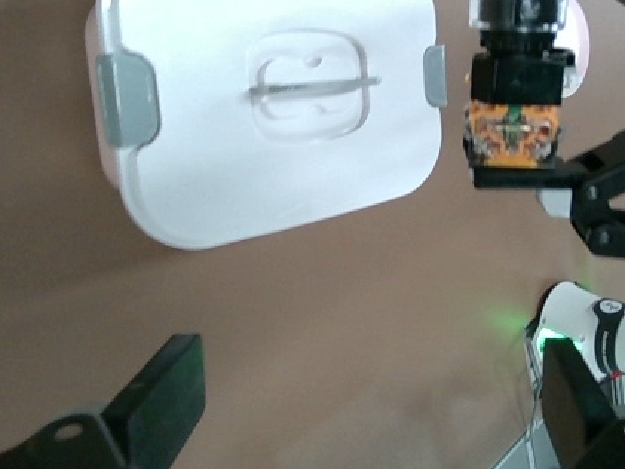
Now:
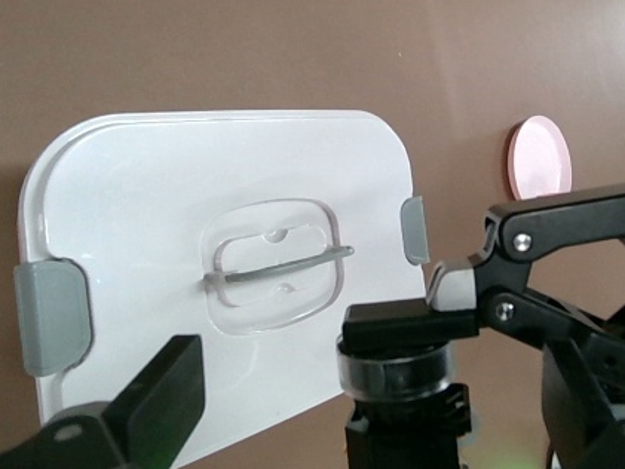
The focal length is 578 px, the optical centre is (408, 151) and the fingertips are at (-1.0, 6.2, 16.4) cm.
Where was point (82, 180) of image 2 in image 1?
out of view
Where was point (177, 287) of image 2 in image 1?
[228, 93]
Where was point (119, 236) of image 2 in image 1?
[180, 41]
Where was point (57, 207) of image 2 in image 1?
[129, 7]
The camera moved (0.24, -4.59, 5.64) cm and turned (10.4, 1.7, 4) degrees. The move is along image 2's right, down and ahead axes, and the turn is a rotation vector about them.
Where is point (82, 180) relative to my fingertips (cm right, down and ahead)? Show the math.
In image 1: out of view, so can't triangulate
Depth by eye ~ 34.9 cm
Right of the camera ~ -19.9 cm
Down from the camera ~ 1.7 cm
Offset = (right, down, depth) - fingertips = (-19.9, 1.7, 34.9) - (-1.0, 6.2, 16.4) = (-18.9, -4.5, 18.5) cm
Would the fingertips close on that exact spot? no
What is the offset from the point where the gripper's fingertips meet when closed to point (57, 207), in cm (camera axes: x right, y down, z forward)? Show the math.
In image 1: (129, 7)
Lens distortion: small
Without the rotation = (129, 7) rotated by (-10.4, -1.7, -4) degrees = (109, 133)
Parallax in y = 133 - 207 = -74 px
Pixels from centre = 133 - 151 = -18 px
Depth = (focal length * move down - pixels from centre * move ahead) / parallax = (578 * (-4.59) - (-18) * 5.64) / (-74) = (-2653.02 - (-101.52)) / (-74) = -2551.5 / (-74) = 34.5 cm
Right of the camera ~ -21.2 cm
Down from the camera ~ 3.3 cm
Offset = (right, down, depth) - fingertips = (-21.2, 3.3, 34.5) - (-1.0, 6.2, 16.4) = (-20.2, -2.9, 18.1) cm
Would the fingertips close on that exact spot? no
